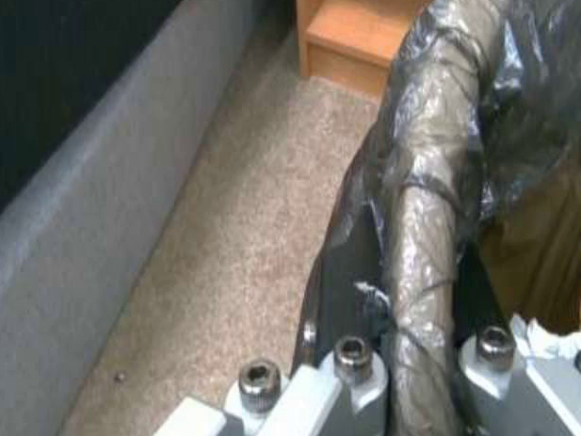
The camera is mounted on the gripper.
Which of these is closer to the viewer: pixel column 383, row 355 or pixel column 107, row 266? pixel column 383, row 355
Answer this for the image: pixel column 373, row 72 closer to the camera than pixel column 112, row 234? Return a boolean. false
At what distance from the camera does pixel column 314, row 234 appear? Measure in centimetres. 58.9
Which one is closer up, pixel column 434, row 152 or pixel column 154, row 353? pixel column 434, row 152
